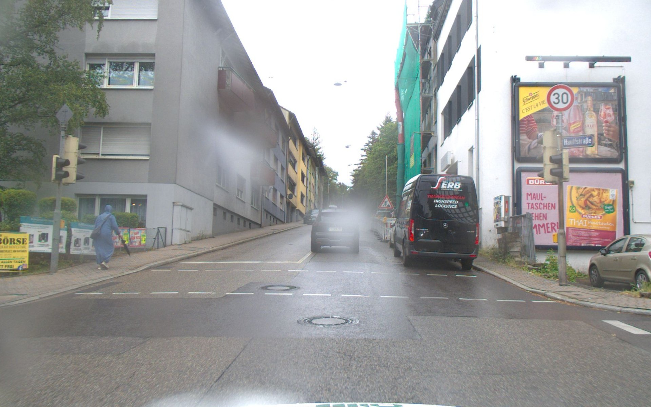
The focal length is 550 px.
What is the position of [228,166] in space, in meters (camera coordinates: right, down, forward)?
(-5.90, -1.83, 31.39)

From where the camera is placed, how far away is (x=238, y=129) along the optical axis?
28745 millimetres

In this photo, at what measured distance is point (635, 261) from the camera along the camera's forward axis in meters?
13.7

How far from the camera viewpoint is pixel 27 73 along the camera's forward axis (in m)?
21.9

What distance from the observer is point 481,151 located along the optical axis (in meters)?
20.4

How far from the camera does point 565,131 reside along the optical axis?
20.1 meters

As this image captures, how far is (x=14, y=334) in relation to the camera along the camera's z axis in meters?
6.71

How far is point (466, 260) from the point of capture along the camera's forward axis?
52.0 ft

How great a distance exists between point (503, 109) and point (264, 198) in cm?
2609

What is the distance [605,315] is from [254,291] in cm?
589

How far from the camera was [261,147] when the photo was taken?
41434mm

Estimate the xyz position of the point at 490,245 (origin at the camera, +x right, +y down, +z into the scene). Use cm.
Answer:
(579, 156, 1992)

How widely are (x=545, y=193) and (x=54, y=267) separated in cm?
1562

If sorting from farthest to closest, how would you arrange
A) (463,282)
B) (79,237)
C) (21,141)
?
(21,141)
(79,237)
(463,282)

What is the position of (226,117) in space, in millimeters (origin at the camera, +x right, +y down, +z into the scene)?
(-5975, -4485, 31276)

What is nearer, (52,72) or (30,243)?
(30,243)

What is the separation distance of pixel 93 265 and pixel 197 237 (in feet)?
33.3

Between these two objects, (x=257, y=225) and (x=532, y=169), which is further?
(x=257, y=225)

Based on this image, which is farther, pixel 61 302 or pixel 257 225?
pixel 257 225

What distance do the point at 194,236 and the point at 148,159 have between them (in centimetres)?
413

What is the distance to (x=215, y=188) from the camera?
28.0m

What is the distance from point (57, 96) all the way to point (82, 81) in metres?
2.63

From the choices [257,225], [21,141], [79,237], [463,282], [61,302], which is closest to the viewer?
[61,302]
